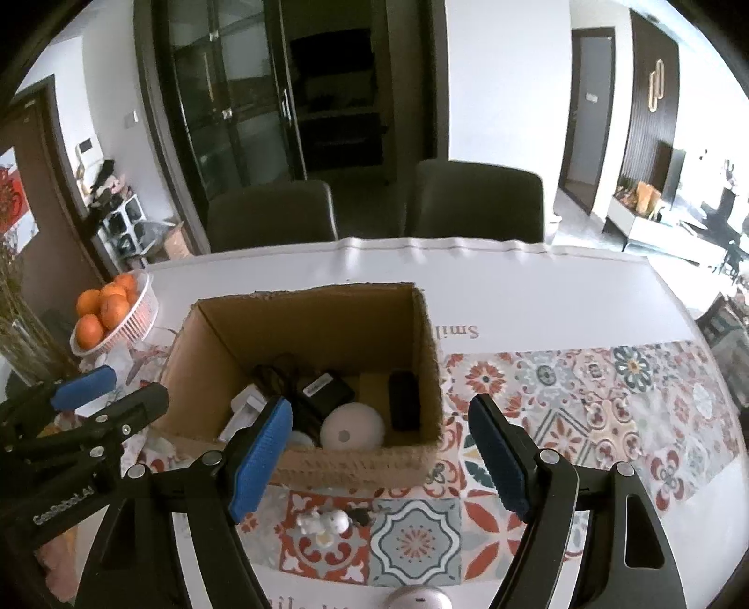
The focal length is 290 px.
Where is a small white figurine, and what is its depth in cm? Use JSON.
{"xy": [326, 523], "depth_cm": 22.5}
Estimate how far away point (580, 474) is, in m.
0.063
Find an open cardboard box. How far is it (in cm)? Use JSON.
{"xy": [197, 394], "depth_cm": 24.8}
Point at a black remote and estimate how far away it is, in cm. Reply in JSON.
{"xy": [404, 405], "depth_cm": 30.5}
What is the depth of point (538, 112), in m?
0.910
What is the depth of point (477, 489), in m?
0.257
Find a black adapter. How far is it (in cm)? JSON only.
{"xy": [323, 389], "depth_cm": 31.6}
